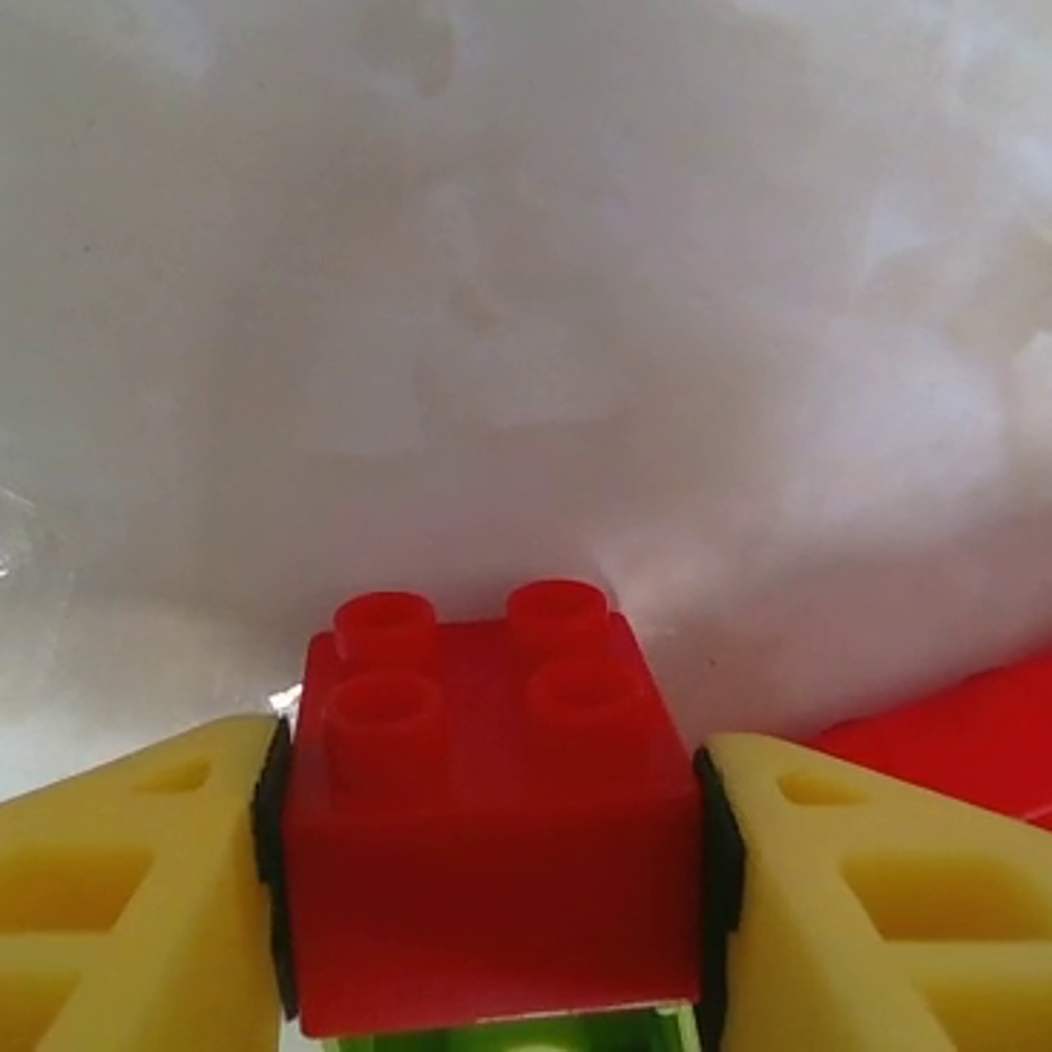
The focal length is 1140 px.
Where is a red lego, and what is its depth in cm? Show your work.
Pixel: (492, 800)
Edge pixels: (283, 822), (695, 781)
Span in pixels = √((695 − 283)² + (822 − 781)²) = 414 px
Real span ≈ 3.0 cm
Distance from the camera = focal length × real span / span in pixels = 1140 × 3.0 / 414 = 8.3 cm
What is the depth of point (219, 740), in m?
0.086
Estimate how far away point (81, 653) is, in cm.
11.0
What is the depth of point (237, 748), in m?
0.085
